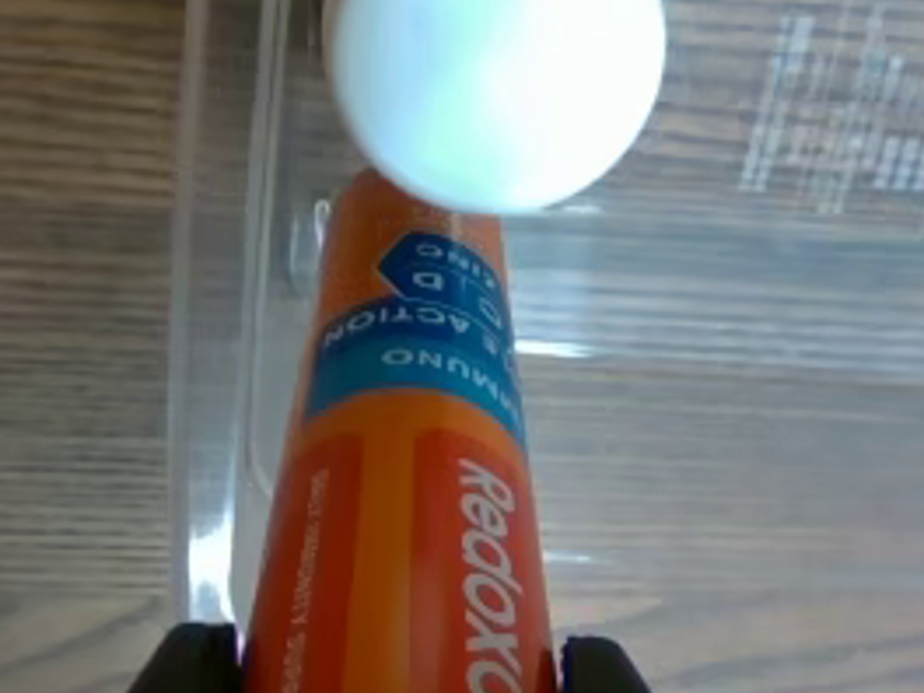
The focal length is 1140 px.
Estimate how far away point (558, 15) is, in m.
0.10
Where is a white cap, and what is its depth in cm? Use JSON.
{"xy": [495, 40], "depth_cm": 9.5}
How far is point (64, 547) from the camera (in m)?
0.24
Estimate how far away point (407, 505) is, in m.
0.09
